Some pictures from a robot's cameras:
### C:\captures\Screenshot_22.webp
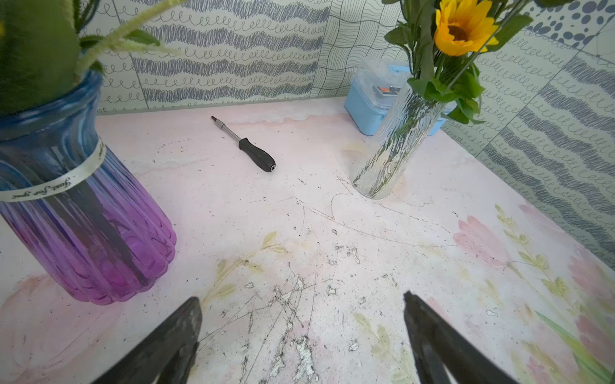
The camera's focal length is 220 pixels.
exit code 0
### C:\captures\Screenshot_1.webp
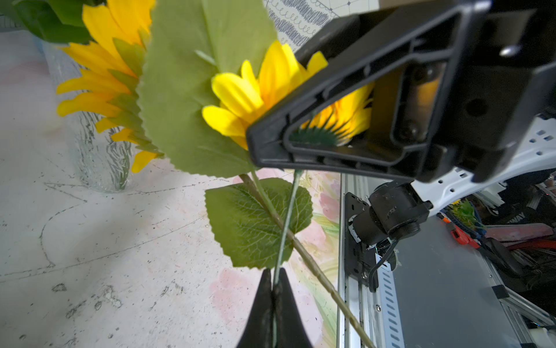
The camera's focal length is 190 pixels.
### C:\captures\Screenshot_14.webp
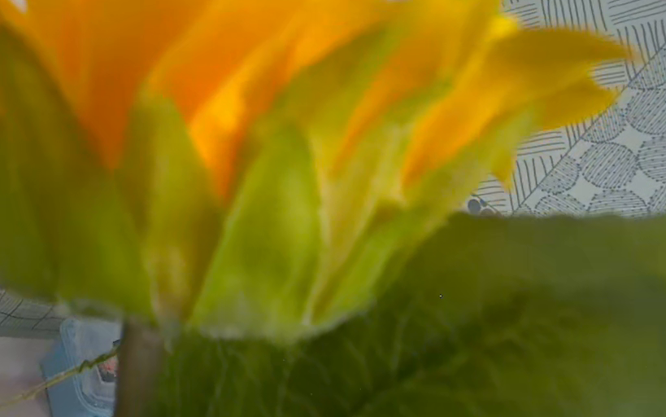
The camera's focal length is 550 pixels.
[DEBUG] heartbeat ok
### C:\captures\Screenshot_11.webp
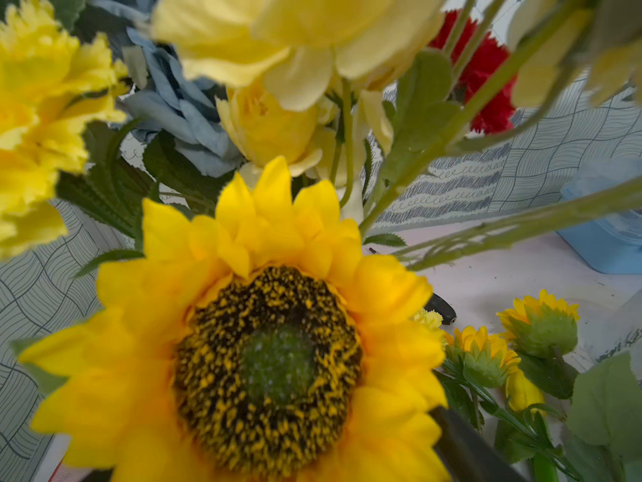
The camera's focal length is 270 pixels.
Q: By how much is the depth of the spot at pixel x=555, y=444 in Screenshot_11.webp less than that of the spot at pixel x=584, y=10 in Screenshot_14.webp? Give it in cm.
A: 62.3
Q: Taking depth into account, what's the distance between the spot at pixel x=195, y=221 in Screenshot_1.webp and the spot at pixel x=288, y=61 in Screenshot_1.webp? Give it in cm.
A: 28.1
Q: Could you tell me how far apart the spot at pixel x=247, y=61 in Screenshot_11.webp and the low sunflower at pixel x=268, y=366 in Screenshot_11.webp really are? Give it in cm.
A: 7.0
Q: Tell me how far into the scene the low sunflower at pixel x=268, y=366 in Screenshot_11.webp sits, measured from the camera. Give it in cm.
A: 7.0
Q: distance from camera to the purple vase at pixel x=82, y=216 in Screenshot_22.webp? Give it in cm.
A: 15.9
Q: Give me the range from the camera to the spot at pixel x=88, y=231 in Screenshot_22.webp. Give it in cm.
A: 16.7
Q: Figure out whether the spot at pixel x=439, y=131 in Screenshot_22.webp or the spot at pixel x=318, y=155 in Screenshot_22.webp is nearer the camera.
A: spot at pixel x=318, y=155 in Screenshot_22.webp
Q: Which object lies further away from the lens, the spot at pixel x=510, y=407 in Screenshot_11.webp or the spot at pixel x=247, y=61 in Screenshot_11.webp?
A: spot at pixel x=510, y=407 in Screenshot_11.webp
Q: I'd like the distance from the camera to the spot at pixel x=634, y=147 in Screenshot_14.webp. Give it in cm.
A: 87.2
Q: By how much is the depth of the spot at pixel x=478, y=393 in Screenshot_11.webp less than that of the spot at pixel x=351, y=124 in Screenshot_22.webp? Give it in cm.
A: 26.0
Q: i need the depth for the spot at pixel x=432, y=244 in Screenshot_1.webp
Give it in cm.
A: 54.5
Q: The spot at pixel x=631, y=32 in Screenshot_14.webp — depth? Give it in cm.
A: 90.0
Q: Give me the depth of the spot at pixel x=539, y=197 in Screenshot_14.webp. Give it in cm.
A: 90.4
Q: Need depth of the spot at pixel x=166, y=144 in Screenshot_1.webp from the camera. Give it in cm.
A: 7.5
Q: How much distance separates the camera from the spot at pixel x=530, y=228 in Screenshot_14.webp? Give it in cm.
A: 8.0
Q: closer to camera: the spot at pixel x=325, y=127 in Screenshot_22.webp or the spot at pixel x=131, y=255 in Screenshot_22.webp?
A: spot at pixel x=131, y=255 in Screenshot_22.webp
